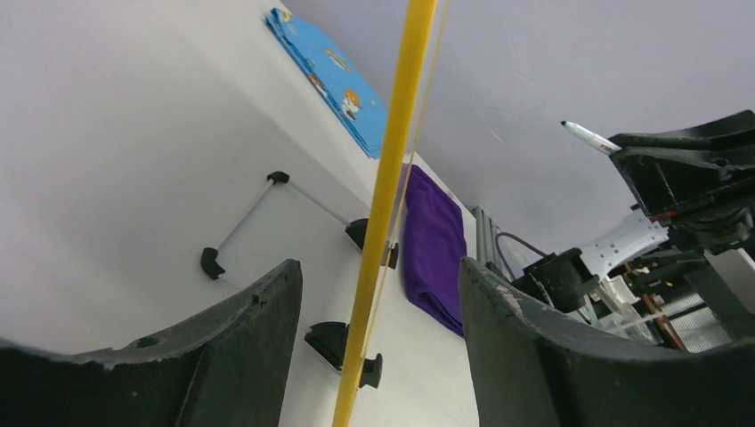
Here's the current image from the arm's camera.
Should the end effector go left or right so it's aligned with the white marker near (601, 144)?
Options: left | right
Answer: right
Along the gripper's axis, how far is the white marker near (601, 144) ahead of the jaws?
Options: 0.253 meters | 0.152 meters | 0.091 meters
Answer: 0.152 meters
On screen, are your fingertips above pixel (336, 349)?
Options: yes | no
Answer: yes
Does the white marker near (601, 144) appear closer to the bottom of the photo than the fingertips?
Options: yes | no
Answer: no
